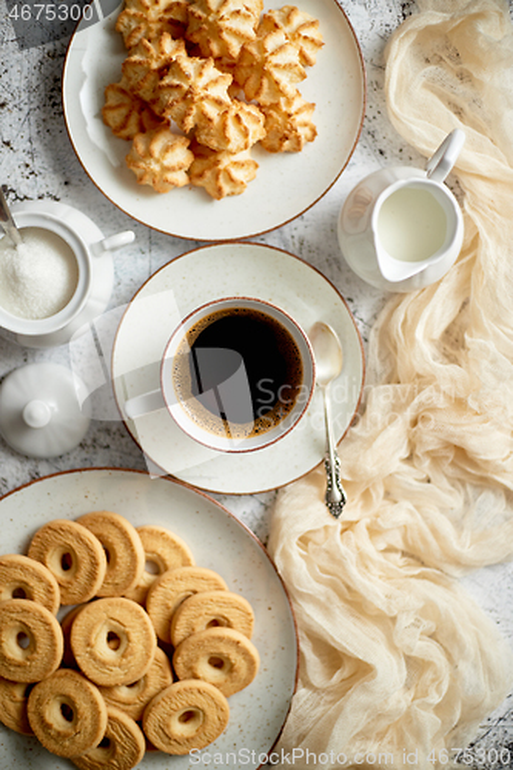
| sensor-to-black coffee in cup at (238,371) distance (cm) | 48.4 |
| range to the white saucer at (190,296) (cm) | 48.8 |
| the white coffee cup at (233,385) depth estimate (cm) | 48.4 |
| estimated depth of the metal teaspoon at (324,381) (cm) | 48.8 |
| the golden brown cookie at (113,641) camera distance (cm) | 49.6 |
